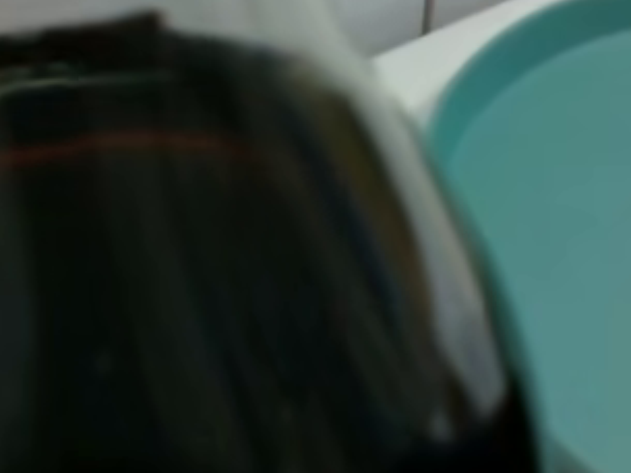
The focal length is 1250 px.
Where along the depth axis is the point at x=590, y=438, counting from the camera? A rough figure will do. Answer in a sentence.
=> Along the camera's viewing axis, the point at x=590, y=438 is 29 centimeters out.
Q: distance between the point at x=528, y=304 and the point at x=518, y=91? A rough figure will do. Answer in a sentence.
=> Measured point to point, the point at x=528, y=304 and the point at x=518, y=91 are 9 centimeters apart.
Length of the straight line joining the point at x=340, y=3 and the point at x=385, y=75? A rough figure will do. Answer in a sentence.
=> The 3D distance between the point at x=340, y=3 and the point at x=385, y=75 comes to 3 centimeters.
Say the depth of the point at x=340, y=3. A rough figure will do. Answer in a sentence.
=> The picture puts the point at x=340, y=3 at a depth of 40 centimeters.
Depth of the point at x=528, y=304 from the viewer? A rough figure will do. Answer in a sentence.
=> From the lens, the point at x=528, y=304 is about 32 centimeters away.
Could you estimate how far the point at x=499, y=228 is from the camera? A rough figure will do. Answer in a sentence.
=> In this image, the depth of the point at x=499, y=228 is roughly 34 centimeters.
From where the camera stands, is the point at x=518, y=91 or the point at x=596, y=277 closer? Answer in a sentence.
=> In this photo, of the point at x=518, y=91 and the point at x=596, y=277, the one closer to the camera is the point at x=596, y=277.
